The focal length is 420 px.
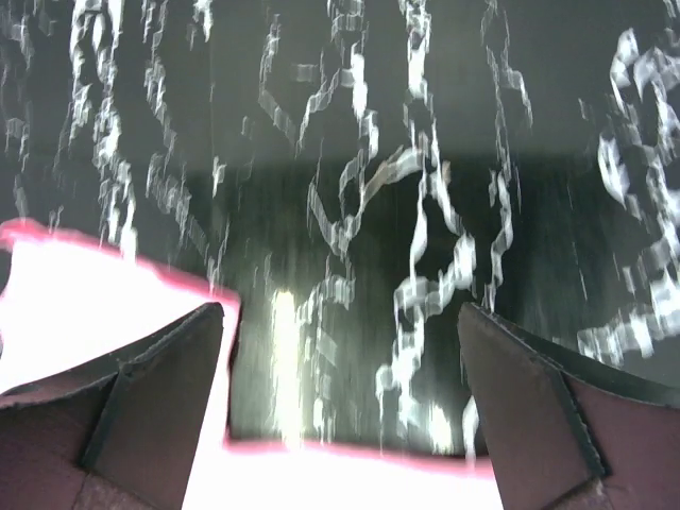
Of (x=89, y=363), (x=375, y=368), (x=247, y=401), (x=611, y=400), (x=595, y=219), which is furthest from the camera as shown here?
(x=247, y=401)

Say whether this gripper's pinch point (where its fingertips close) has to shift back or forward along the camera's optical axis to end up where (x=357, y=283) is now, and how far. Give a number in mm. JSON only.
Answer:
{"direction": "forward", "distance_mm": 101}

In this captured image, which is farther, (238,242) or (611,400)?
(238,242)

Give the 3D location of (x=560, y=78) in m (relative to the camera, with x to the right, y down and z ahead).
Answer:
(0.114, -0.096, 0.218)

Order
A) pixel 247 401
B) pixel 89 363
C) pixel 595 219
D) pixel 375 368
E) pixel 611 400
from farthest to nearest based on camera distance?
pixel 247 401 > pixel 375 368 > pixel 595 219 > pixel 89 363 > pixel 611 400

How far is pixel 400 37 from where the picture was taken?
233 millimetres

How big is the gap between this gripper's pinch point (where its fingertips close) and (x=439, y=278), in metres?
0.11

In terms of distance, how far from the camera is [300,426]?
267 millimetres

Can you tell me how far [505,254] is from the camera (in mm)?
231

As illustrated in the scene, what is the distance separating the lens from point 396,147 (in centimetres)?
23.8

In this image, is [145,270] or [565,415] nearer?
[565,415]

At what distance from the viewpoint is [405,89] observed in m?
0.23

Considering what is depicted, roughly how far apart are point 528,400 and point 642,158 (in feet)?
0.60

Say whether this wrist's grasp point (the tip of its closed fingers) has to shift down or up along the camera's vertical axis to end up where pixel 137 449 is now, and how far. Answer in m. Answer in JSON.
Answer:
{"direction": "down", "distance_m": 0.022}

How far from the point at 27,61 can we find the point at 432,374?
343mm

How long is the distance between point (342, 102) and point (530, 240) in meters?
0.13

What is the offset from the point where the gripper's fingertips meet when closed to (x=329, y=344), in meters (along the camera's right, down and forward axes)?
(-0.007, 0.033, 0.108)

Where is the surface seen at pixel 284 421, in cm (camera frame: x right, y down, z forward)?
(-3.9, 10.5, 26.9)

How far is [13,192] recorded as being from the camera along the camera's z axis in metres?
0.30

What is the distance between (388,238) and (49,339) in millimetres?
260

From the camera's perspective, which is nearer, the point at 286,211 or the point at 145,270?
the point at 286,211

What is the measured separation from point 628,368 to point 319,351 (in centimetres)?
17.3

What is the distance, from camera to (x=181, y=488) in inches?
4.42

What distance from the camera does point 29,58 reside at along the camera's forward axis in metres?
0.28

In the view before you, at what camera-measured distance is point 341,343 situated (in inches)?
10.08

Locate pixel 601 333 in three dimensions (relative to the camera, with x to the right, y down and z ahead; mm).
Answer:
(140, 40, 224)

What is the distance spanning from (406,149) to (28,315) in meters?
0.30
